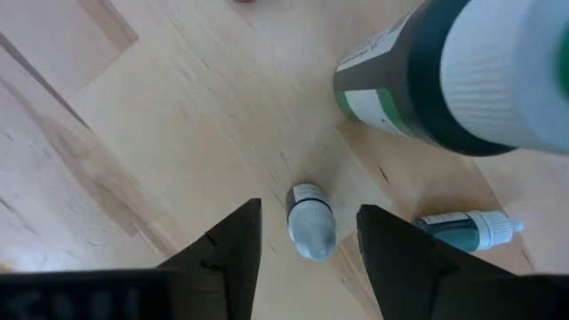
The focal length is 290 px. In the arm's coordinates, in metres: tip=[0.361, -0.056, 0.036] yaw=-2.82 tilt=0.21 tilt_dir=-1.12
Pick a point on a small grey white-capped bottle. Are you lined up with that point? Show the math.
Small grey white-capped bottle: pixel (309, 221)
Where the gripper would land: (313, 213)
Offset right in the picture ≈ -0.002 m
Offset up in the picture ≈ 0.000 m
Picture right, in the arm's axes = (cos(yaw), sin(yaw)) = (cos(-2.82), sin(-2.82)) = (-0.949, -0.316)
Picture up, in the arm's axes = (-sin(yaw), cos(yaw)) = (0.316, -0.949)
Move = offset right · picture right + offset up · picture up = -0.002 · (-0.949, -0.316) + 0.000 · (0.316, -0.949) = (0.002, 0.001) m
Target = tip + move = (0.361, -0.056) + (0.002, 0.001) = (0.363, -0.055) m
Distance to move = √(0.002² + 0.001²) = 0.002 m
Lined up (within 0.02 m)? 0.002 < 0.02, so yes
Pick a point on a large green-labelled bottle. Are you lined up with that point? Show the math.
Large green-labelled bottle: pixel (453, 76)
Where the gripper would land: (313, 213)
Offset right in the picture ≈ 0.018 m
Offset up in the picture ≈ 0.041 m
Picture right, in the arm's axes = (cos(yaw), sin(yaw)) = (cos(-2.82), sin(-2.82)) = (-0.949, -0.316)
Picture up, in the arm's axes = (-sin(yaw), cos(yaw)) = (0.316, -0.949)
Move = offset right · picture right + offset up · picture up = 0.018 · (-0.949, -0.316) + 0.041 · (0.316, -0.949) = (-0.004, -0.045) m
Target = tip + move = (0.361, -0.056) + (-0.004, -0.045) = (0.357, -0.101) m
Distance to move = √((-0.004)² + (-0.045)²) = 0.045 m
Lined up (within 0.02 m)? 0.045 ≥ 0.02, so no
